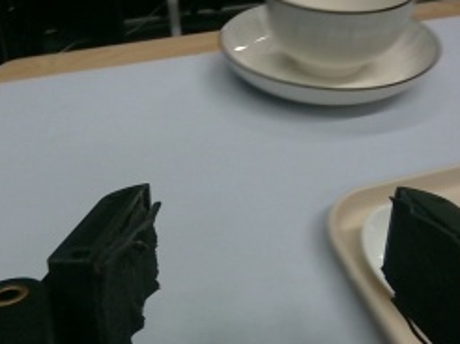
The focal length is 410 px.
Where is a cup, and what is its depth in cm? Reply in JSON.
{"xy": [339, 19], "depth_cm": 27.4}
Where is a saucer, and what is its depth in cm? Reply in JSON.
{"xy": [264, 57], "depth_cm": 35.6}
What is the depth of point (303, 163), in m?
0.272
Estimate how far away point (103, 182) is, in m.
0.263
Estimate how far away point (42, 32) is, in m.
1.900
